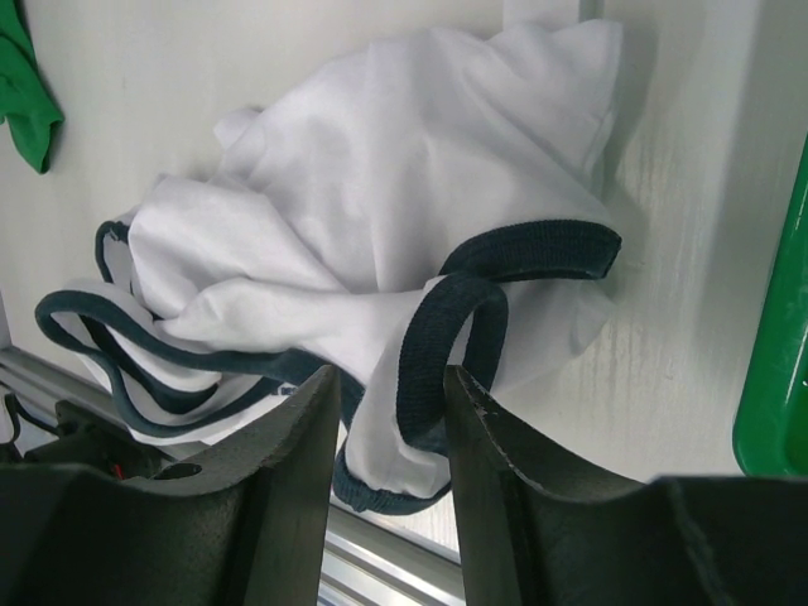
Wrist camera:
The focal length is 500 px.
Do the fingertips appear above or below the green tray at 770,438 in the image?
Above.

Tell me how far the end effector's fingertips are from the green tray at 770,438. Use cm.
Approximately 10.3 cm.

